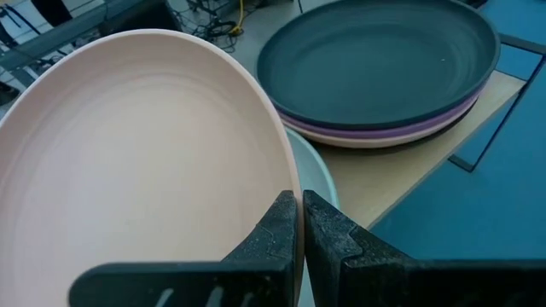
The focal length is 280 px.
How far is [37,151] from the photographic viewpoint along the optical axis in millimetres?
155

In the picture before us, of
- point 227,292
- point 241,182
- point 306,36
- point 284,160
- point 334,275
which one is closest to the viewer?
point 227,292

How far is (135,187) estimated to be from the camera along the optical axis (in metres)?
0.152

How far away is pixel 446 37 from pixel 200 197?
252 mm

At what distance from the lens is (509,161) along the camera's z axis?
13.98 inches

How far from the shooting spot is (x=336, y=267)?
0.198 ft

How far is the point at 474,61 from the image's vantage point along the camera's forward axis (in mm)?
214

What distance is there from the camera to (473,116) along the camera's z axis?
236 mm

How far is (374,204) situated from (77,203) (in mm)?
195

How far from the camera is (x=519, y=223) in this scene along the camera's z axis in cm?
31.0

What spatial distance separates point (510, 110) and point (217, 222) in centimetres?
30.9

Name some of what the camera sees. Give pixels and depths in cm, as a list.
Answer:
- pale green plate (317,174): 19.5 cm

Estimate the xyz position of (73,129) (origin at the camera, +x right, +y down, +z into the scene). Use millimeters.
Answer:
(-116, -16, 157)

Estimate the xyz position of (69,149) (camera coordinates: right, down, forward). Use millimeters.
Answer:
(-119, -4, 158)

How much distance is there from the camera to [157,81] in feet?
0.486

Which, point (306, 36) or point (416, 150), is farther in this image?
point (306, 36)

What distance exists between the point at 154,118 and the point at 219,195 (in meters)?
0.057

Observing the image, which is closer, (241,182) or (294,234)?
(294,234)
